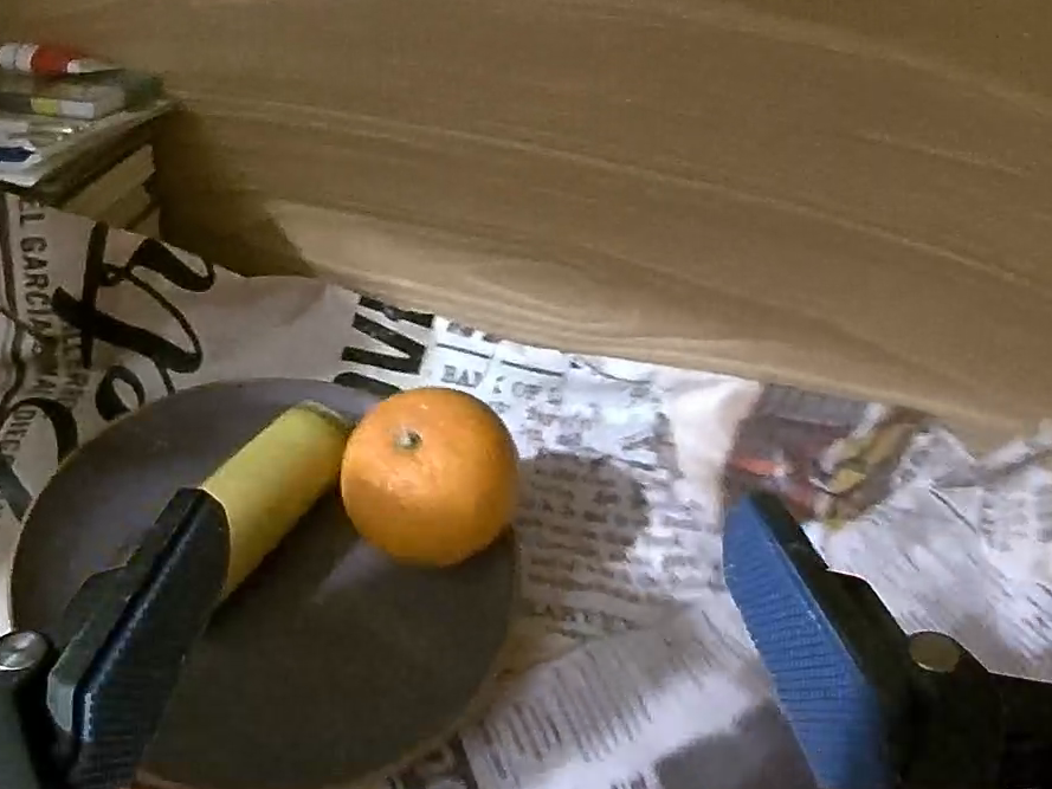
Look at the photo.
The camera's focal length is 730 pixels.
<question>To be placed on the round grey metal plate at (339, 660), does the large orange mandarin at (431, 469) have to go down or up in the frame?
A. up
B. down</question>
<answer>B</answer>
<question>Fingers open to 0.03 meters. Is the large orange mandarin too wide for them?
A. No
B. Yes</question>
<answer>B</answer>
